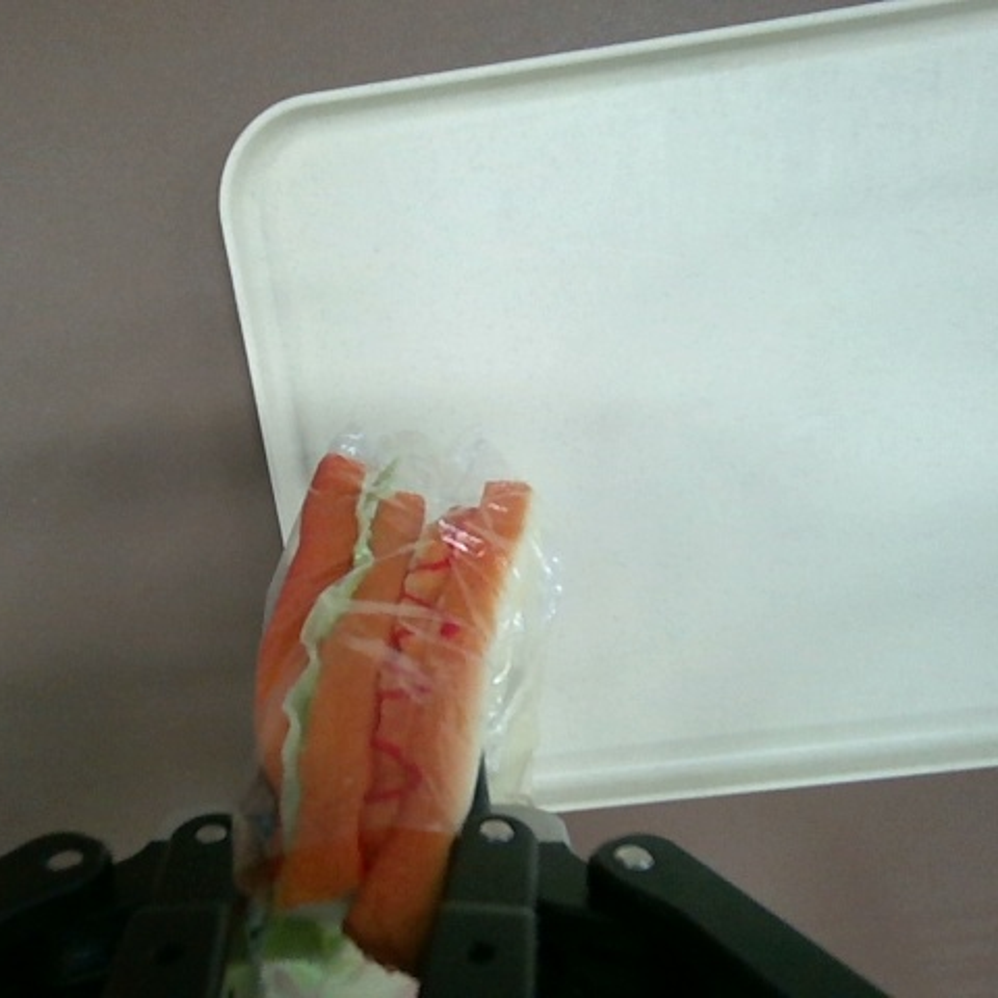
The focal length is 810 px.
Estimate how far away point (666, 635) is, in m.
0.31
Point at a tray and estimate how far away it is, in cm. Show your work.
Position in the image: (753, 285)
Endpoints: (652, 43), (731, 792)
Size in the image = √((731 − 652)² + (792 − 43)²) = 753 px
True size ≈ 27.3 cm
Distance from the camera = focal length × true size ÷ size in the image = 810 × 27.3 ÷ 753 = 29.4 cm
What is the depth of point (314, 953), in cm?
10.3
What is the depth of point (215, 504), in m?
0.30
